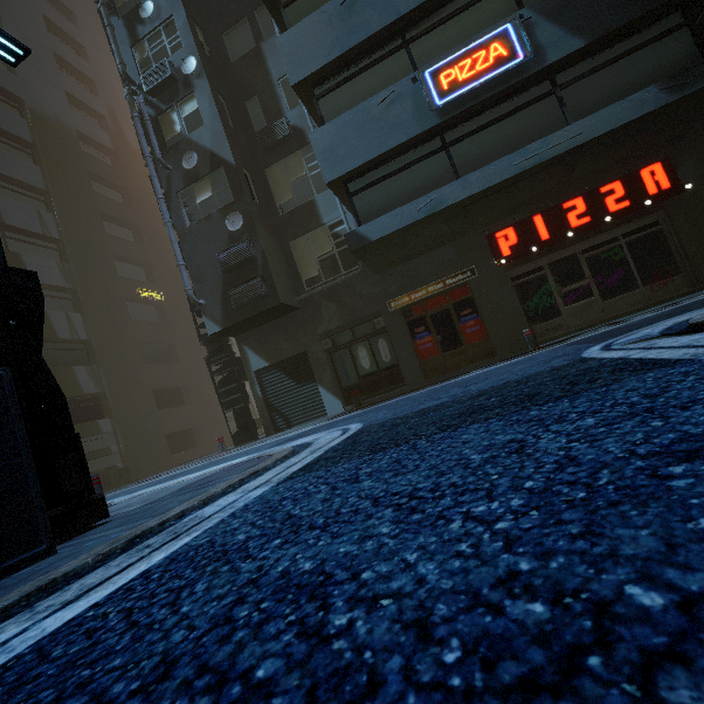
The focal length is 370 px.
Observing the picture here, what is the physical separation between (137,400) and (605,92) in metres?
24.4

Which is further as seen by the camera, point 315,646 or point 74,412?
point 74,412

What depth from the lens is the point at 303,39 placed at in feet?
34.2

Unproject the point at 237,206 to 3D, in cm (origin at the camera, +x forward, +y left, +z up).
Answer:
(1276, 383, 489)

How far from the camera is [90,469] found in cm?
1829

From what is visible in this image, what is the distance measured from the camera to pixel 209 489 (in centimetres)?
391

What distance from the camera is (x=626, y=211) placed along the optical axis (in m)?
10.1

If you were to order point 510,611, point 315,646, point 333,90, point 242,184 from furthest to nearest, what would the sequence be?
point 242,184 → point 333,90 → point 315,646 → point 510,611

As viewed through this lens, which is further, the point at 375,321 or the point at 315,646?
the point at 375,321

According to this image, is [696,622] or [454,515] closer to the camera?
[696,622]

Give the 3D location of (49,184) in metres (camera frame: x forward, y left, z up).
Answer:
(21.97, 17.39, 9.63)

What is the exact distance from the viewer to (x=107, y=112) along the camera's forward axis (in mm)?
28814

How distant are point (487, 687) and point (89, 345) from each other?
25067mm

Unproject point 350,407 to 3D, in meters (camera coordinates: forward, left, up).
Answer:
(13.17, 0.05, -1.98)

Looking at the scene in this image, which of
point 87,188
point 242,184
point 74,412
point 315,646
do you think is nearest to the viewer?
point 315,646

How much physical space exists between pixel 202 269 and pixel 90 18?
3411cm

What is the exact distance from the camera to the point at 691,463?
0.90 meters

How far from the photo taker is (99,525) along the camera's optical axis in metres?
4.09

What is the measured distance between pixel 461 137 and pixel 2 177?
77.5 feet

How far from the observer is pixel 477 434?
2074mm

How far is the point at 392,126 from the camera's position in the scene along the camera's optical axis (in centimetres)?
963

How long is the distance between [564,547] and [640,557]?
0.44ft

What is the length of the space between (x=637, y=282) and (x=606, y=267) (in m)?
0.94
